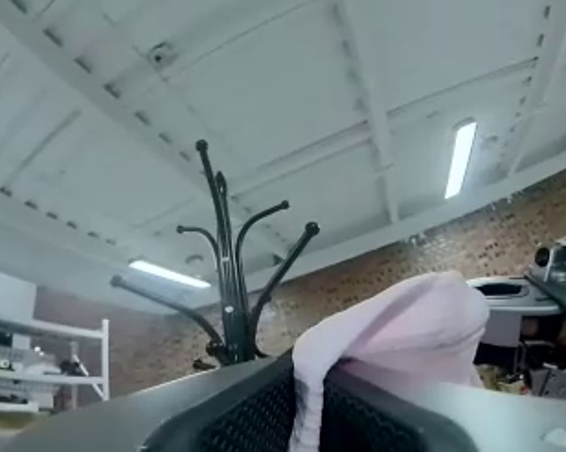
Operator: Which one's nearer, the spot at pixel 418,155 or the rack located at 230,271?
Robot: rack located at 230,271
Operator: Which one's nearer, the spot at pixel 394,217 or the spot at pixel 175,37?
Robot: spot at pixel 175,37
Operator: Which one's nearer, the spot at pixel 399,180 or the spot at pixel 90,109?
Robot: spot at pixel 90,109
